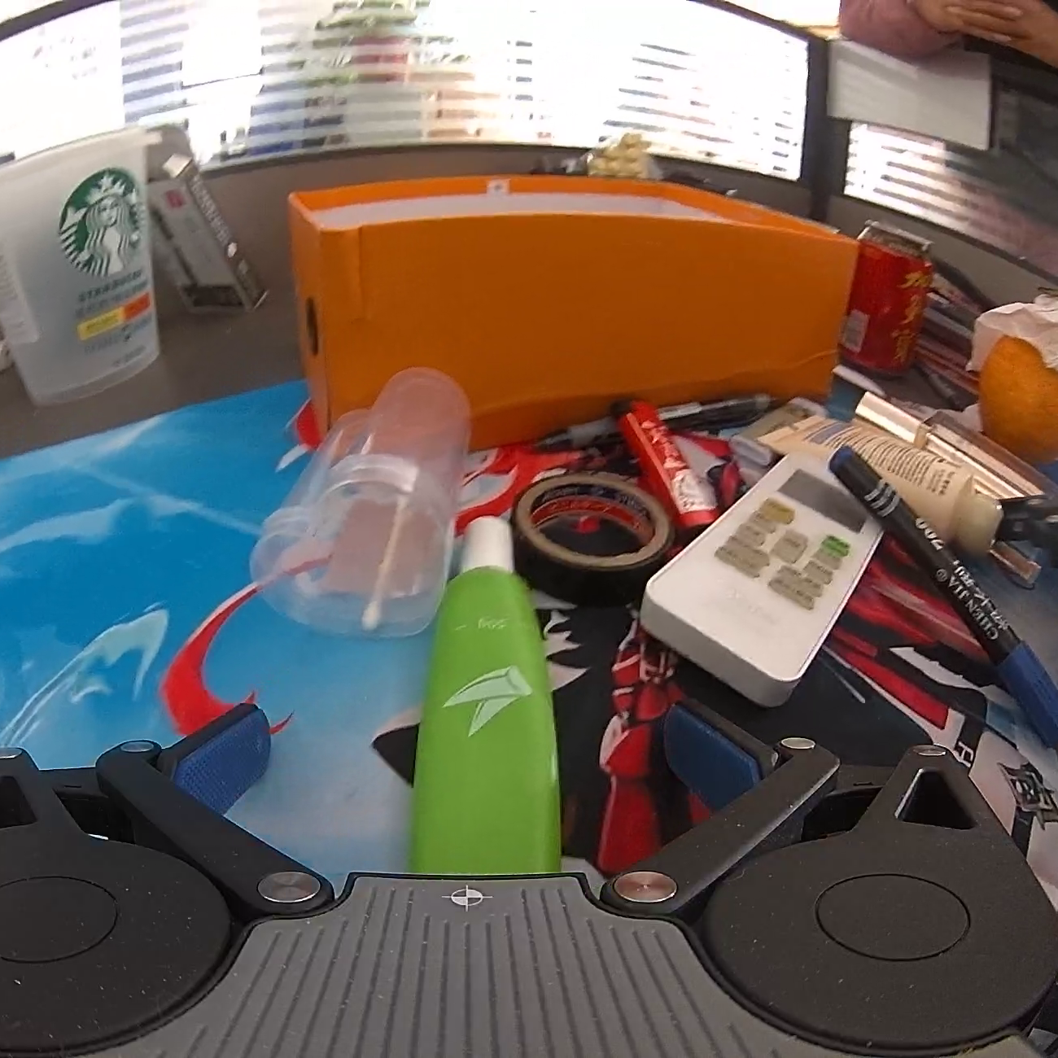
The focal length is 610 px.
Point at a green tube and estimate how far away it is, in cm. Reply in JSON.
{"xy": [488, 751], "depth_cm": 12.4}
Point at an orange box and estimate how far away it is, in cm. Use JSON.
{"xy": [560, 295], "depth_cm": 22.3}
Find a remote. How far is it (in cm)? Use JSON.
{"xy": [750, 601], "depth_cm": 16.7}
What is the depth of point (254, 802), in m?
0.14
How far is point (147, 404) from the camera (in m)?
0.33
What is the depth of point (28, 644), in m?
0.17
